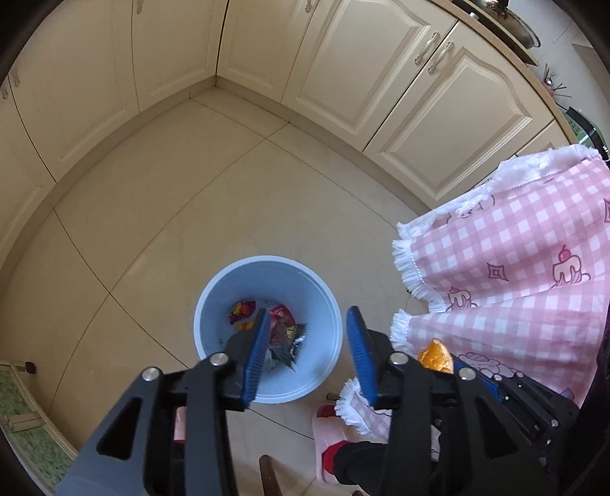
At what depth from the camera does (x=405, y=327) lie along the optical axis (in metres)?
0.252

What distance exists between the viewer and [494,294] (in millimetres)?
194

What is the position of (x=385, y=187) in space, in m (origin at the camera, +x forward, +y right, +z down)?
(0.927, 0.334, -0.289)

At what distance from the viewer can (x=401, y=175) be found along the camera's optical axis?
824 millimetres

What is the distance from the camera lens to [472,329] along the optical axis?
0.545 ft

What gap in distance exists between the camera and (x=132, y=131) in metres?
0.653

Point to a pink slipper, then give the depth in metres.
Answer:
(327, 438), 0.453 metres

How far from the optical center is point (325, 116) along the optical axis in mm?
797

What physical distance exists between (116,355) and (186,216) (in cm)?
44.9

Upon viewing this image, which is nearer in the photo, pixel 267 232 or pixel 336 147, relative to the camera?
pixel 267 232

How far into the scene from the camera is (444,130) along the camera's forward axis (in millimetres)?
592

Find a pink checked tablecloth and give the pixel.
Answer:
(514, 263)

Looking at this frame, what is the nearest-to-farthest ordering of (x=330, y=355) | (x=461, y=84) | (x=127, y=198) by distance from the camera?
(x=330, y=355), (x=461, y=84), (x=127, y=198)

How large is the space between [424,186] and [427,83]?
1.327 ft

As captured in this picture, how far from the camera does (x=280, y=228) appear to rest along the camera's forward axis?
0.709 metres

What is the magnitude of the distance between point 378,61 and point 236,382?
0.834 metres

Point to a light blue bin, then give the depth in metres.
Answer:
(321, 304), 0.416 metres

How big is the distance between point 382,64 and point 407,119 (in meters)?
0.208

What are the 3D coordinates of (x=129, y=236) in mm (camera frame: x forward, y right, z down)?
(545, -520, -55)

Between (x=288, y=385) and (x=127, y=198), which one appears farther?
(x=127, y=198)
